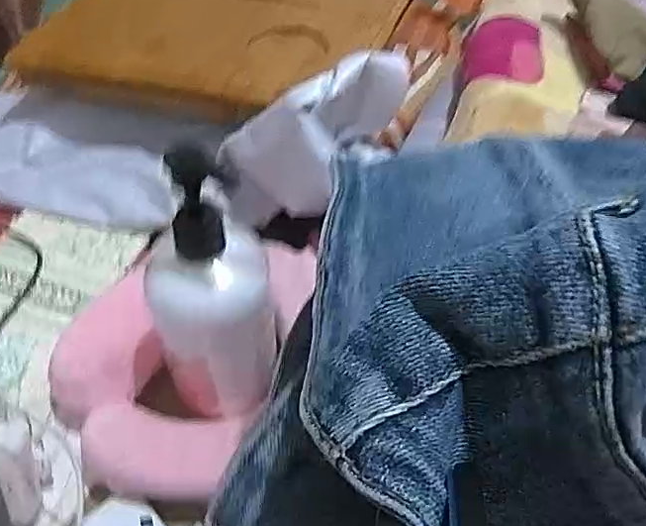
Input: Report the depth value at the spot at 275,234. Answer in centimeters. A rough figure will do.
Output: 45 centimeters
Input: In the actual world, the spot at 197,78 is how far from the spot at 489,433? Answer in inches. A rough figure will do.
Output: 17 inches
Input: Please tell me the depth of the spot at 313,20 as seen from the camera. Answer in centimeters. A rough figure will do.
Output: 53 centimeters
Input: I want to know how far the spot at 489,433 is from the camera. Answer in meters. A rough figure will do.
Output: 0.10 meters
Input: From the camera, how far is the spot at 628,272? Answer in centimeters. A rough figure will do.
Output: 9 centimeters
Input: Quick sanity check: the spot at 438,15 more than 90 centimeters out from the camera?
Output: no
